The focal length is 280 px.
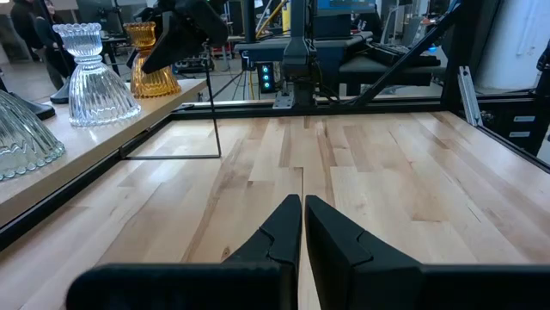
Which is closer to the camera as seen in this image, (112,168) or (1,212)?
(1,212)

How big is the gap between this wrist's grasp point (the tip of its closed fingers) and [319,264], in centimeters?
2.9

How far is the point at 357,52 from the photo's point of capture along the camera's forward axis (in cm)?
119.4

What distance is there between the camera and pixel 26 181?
17.7cm

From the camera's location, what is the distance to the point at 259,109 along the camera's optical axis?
0.695 meters

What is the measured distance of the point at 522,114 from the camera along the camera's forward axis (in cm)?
72.5

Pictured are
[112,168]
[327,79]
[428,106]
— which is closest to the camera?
[112,168]

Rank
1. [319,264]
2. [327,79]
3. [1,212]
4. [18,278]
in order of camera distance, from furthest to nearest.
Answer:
[327,79] > [18,278] > [1,212] > [319,264]

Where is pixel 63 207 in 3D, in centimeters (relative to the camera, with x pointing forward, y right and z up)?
(37.4, -29.1, -6.7)

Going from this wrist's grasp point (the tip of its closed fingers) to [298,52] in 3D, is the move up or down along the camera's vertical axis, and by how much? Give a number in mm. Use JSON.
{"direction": "up", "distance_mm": 260}

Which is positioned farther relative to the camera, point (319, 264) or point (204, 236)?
point (204, 236)

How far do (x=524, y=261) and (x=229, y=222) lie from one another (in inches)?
11.61

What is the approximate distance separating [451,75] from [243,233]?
0.667m

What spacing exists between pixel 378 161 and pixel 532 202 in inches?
7.26

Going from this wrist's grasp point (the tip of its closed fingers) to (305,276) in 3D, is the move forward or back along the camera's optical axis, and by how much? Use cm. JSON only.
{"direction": "forward", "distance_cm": 14.7}

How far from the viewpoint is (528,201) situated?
0.328 m

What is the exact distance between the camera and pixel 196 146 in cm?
52.8

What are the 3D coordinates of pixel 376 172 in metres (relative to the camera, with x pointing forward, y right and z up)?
(0.402, 0.143, -0.022)

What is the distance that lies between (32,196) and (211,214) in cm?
18.6

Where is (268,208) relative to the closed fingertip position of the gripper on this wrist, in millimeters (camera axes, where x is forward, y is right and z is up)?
(235, -21, -44)

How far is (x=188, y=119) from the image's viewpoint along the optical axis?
70.1 centimetres

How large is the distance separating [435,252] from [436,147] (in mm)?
241

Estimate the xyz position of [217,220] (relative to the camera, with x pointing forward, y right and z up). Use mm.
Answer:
(328, -70, -73)

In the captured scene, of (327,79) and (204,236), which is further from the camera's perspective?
(327,79)

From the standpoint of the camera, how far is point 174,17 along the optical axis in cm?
33.4

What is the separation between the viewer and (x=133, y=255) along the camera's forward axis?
11.30 inches

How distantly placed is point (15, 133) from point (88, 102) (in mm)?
87
